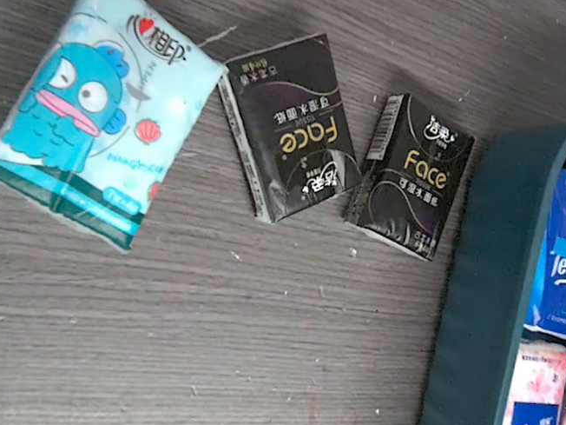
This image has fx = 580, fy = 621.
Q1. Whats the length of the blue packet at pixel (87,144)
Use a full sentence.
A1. A ruler laid along the blue packet at pixel (87,144) would read about 7.2 cm.

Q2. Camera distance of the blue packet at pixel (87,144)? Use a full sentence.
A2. The range from the camera to the blue packet at pixel (87,144) is 19.4 cm.

